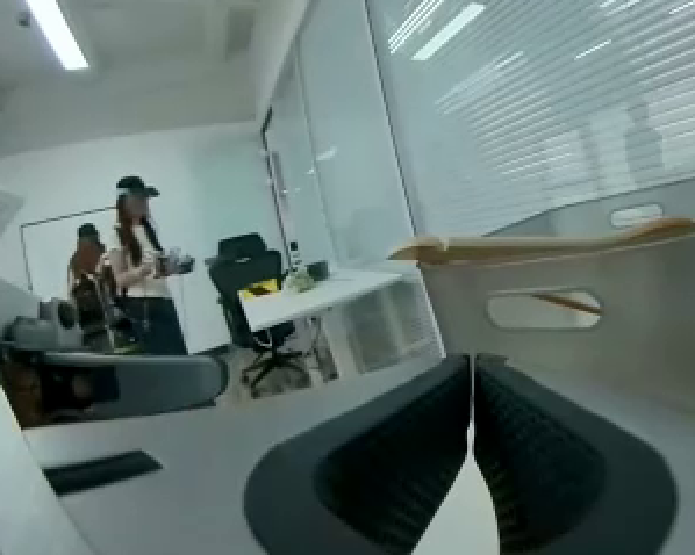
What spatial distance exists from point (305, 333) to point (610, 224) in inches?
88.14

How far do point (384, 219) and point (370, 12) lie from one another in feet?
2.86

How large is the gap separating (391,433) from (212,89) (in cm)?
479.2

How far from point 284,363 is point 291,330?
0.40 meters

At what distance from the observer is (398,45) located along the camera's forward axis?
1.05 metres

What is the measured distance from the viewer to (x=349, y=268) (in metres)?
2.14

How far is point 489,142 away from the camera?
0.80 metres

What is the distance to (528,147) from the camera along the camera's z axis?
0.68 metres

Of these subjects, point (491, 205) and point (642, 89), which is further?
point (491, 205)

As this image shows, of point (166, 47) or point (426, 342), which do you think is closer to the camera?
point (426, 342)

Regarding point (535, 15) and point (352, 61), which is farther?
point (352, 61)

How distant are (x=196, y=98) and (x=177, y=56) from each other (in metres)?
0.60

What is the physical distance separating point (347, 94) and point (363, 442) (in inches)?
67.33

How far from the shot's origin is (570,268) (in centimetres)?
17.5

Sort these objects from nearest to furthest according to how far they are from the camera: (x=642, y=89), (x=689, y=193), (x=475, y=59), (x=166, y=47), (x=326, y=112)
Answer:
(x=689, y=193)
(x=642, y=89)
(x=475, y=59)
(x=326, y=112)
(x=166, y=47)

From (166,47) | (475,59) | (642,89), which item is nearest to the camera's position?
(642,89)

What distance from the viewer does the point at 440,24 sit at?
32.32 inches

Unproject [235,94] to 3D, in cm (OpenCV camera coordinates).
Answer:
(-148.7, -212.1, 406.0)

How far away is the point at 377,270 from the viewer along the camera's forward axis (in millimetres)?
1741

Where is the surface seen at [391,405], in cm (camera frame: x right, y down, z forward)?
(1.0, 3.3, 9.3)

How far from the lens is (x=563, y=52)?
505 mm

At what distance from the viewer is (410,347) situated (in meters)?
1.66

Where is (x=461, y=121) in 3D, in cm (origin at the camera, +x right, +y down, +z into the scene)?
(30.1, -43.0, 87.4)
